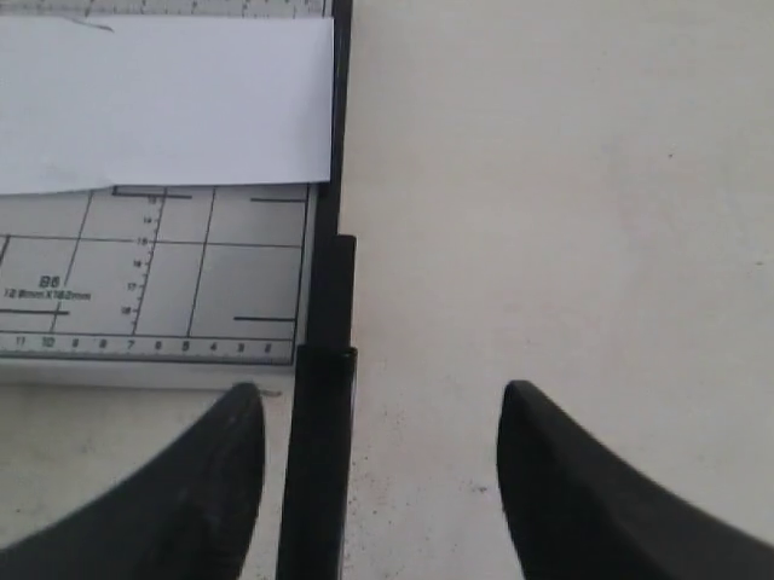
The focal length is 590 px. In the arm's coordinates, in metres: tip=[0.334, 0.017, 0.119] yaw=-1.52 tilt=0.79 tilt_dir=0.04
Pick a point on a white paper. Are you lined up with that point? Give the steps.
White paper: at (125, 99)
Where the gripper would land if lowered vertically: (373, 483)
Gap right in the image ≈ -0.116 m
Gap up in the image ≈ 0.162 m
Image right, in the arm's axes = (cos(yaw), sin(yaw)) = (cos(-1.52), sin(-1.52)) = (0.051, -0.999)
Image up, in the arm's axes = (-sin(yaw), cos(yaw)) = (0.999, 0.051)
Move = gap right × image right + gap up × image up = -0.116 × (0.051, -0.999) + 0.162 × (0.999, 0.051) = (0.156, 0.124) m
Target = tip + move = (0.334, 0.017) + (0.156, 0.124) = (0.490, 0.141) m
Length of the move = √(0.156² + 0.124²) = 0.199 m
Lined up (within 0.02 m)? 0.199 ≥ 0.02, so no
